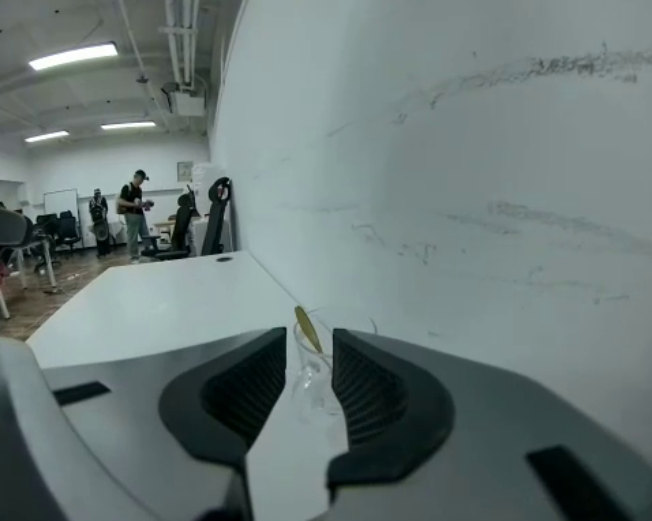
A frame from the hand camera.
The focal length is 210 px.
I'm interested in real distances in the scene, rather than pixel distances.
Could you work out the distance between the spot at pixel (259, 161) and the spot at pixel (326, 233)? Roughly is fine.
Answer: Around 44 centimeters, point to point.
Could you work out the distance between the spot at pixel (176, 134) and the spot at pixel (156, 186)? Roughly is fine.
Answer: Around 159 centimeters, point to point.
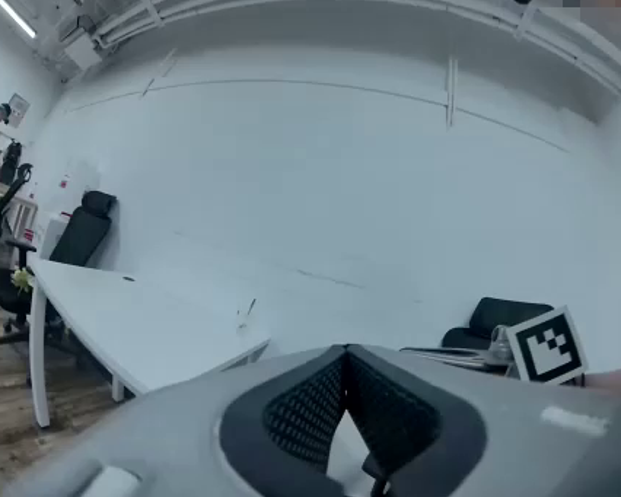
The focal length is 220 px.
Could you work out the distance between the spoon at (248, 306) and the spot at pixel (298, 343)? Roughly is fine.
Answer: Around 27 centimeters, point to point.
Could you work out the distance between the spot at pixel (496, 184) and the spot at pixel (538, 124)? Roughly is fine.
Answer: Around 68 centimeters, point to point.
